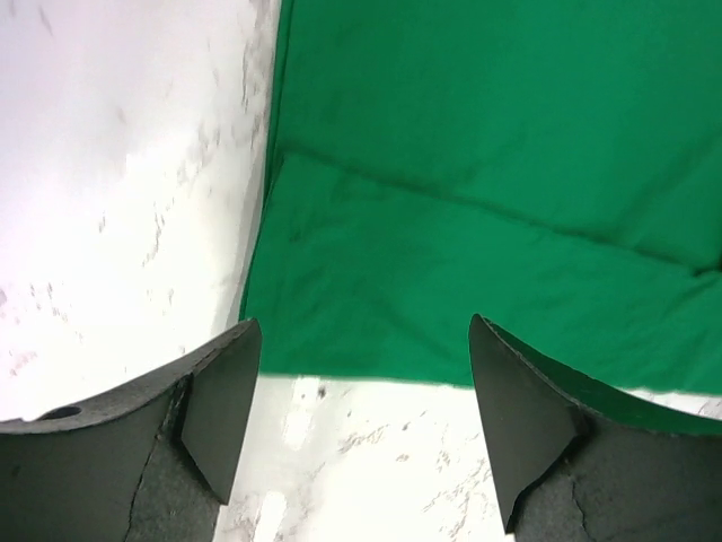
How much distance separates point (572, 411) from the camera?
75mm

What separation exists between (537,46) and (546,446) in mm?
264

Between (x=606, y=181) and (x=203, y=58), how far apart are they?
27.2 centimetres

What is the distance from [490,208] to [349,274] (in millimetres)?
103

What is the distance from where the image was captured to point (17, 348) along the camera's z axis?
0.729 ft

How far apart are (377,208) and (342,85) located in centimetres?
7.1

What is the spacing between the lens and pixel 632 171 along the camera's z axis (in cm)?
31.7

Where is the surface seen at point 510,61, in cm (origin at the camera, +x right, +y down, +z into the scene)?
(8.8, -12.9, 26.8)

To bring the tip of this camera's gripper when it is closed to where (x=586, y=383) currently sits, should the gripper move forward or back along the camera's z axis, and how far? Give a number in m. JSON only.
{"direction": "back", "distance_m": 0.060}

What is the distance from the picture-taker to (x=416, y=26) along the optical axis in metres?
0.245

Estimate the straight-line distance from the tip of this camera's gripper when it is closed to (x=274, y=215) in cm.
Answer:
11.7

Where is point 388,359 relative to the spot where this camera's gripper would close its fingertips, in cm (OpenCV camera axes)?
(1.6, 3.8, 13.8)

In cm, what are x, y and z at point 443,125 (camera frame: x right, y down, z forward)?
(4.6, -8.8, 26.4)

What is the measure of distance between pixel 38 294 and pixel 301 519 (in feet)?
0.711

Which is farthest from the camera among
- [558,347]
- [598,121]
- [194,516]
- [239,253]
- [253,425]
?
[558,347]

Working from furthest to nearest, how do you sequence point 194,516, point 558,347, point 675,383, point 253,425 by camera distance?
point 675,383, point 558,347, point 253,425, point 194,516

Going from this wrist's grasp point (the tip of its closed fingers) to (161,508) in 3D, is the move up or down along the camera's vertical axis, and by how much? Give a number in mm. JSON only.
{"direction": "down", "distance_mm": 24}

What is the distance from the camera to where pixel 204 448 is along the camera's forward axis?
0.323 feet

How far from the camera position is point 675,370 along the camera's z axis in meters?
0.384

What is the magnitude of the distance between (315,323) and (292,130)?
0.111 m

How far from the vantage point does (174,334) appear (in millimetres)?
245

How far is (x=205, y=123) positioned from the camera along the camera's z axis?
0.225 m

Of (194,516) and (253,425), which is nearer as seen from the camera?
(194,516)

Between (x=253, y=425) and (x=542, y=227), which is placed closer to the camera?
(x=253, y=425)

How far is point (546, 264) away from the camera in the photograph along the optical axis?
31.3 centimetres

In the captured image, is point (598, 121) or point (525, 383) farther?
point (598, 121)

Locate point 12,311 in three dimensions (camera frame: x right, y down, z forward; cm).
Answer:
(-17.7, 1.9, 21.8)
